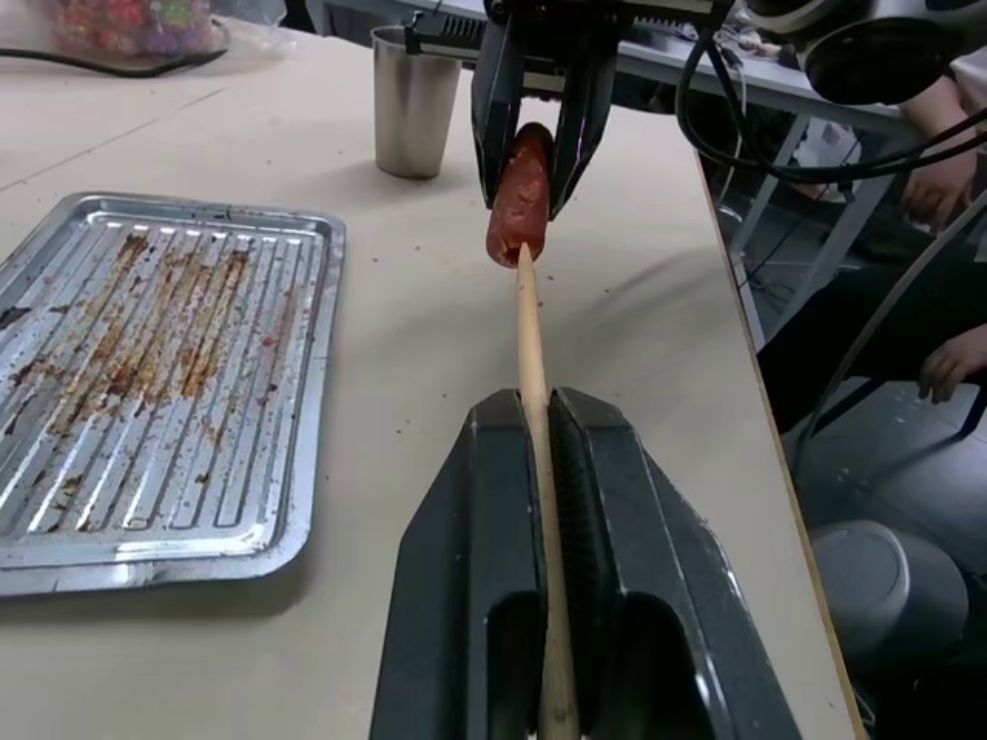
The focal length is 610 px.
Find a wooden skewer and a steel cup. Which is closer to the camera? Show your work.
Wooden skewer: pixel (528, 341), depth ~ 11.8 cm
Steel cup: pixel (417, 102), depth ~ 39.5 cm
Depths: 11.8 < 39.5
Closer: wooden skewer
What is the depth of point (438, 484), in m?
0.075
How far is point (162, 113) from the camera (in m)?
0.449
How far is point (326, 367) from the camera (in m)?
0.246
